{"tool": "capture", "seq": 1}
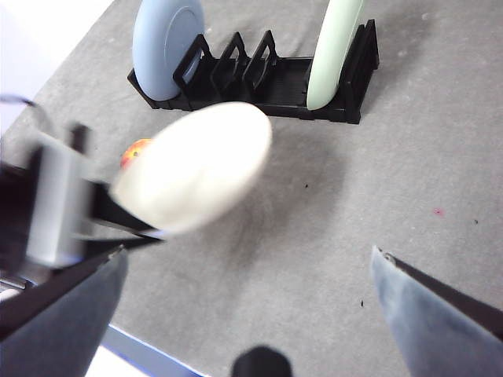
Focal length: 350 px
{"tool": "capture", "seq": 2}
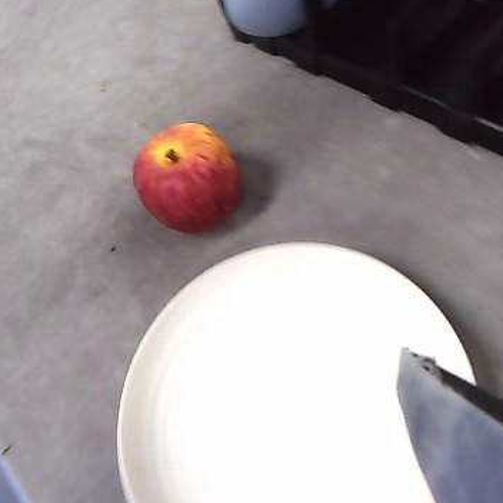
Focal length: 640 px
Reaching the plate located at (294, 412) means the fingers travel 61 mm to the right, 157 mm down and 198 mm forward.
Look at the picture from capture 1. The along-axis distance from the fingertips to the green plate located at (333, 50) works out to 287 mm.
